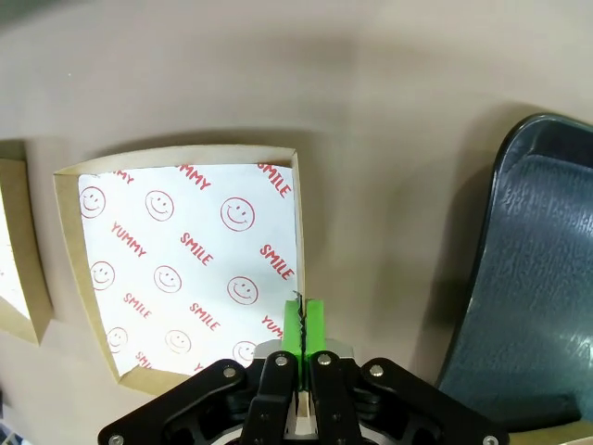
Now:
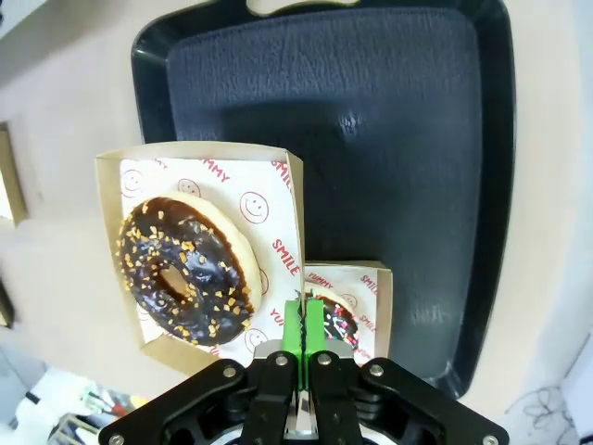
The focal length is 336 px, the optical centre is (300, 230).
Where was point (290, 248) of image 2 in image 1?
moved
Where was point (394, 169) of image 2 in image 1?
out of view
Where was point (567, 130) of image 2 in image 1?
out of view
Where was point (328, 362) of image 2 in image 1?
on the gripper
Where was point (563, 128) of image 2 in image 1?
out of view
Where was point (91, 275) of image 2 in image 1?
hidden
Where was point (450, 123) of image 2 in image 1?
out of view
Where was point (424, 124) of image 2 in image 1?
out of view
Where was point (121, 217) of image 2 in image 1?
moved
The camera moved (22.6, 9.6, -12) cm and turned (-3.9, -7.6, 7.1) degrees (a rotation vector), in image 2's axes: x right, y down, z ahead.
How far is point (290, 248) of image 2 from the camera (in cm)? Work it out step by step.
In image 1: it moved, so can't triangulate
Estimated depth ≈ 15.5 cm
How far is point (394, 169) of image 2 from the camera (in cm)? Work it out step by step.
In image 1: out of view, so can't triangulate
Estimated depth ≈ 24.8 cm
